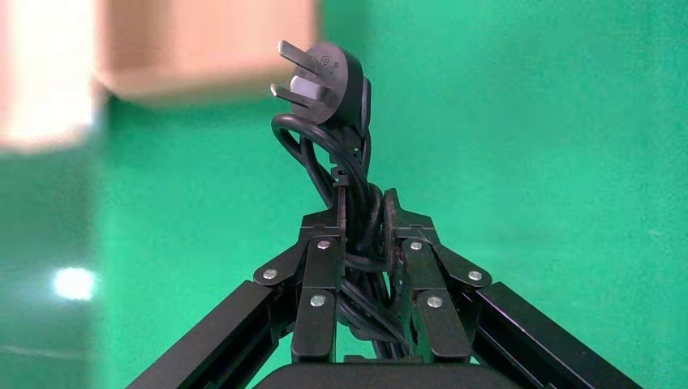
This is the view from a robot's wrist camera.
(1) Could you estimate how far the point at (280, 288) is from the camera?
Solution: roughly 108 mm
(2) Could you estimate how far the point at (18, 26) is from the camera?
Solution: roughly 347 mm
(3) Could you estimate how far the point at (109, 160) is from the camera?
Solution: roughly 336 mm
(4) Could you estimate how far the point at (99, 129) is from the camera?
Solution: roughly 336 mm
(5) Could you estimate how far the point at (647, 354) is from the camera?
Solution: roughly 268 mm
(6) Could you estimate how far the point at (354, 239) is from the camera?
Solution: roughly 161 mm
